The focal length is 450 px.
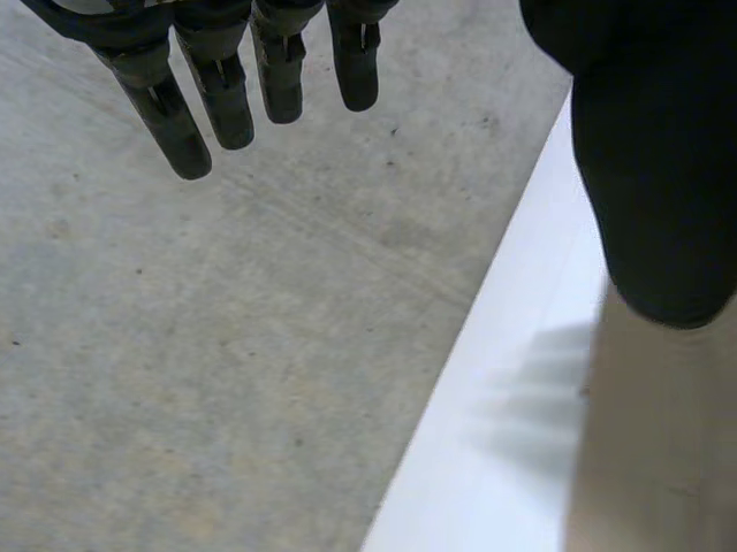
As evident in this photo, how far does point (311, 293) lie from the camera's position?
467mm

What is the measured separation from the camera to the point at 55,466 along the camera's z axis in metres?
0.399

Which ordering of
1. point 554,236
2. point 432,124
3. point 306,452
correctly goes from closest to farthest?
point 554,236
point 306,452
point 432,124

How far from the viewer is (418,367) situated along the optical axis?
472 millimetres

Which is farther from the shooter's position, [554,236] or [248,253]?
[248,253]

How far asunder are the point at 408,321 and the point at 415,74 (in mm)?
296

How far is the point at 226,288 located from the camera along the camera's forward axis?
1.488ft

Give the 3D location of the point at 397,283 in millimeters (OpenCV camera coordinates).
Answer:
(30, 4, 485)

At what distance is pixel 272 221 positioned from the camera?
1.557 ft

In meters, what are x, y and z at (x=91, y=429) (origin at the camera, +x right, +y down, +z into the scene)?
(-0.254, 0.137, 0.409)

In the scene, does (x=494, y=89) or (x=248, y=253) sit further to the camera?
(x=494, y=89)

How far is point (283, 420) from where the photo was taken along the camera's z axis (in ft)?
1.442

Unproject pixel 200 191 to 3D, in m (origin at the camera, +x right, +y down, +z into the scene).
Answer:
(-0.175, -0.092, 0.467)

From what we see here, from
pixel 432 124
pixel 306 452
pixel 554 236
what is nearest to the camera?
pixel 554 236

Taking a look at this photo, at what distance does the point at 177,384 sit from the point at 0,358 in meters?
0.157

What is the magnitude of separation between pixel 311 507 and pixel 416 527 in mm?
135

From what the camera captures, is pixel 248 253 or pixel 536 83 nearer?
pixel 248 253

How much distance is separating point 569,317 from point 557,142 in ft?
0.967

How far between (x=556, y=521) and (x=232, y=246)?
374 millimetres

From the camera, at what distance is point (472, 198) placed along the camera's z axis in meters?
0.519

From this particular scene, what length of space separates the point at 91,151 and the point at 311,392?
0.332 meters

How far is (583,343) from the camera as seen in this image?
0.247 metres

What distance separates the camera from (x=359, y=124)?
1.682ft
